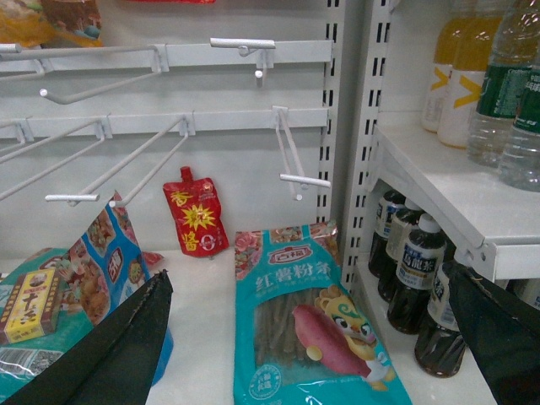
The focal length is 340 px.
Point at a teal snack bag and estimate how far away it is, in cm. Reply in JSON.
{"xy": [311, 337], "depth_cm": 43.3}
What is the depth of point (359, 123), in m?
0.586
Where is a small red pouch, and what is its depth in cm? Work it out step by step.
Pixel: (197, 222)
Edges: (182, 167), (209, 255)
Apparent size = √((209 − 182)² + (255 − 167)²) = 92 px
Real size ≈ 17.8 cm
Depth = focal length × real size ÷ apparent size = 340 × 17.8 ÷ 92 = 65.8 cm
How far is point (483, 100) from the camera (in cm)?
39.8
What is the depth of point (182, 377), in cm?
43.5
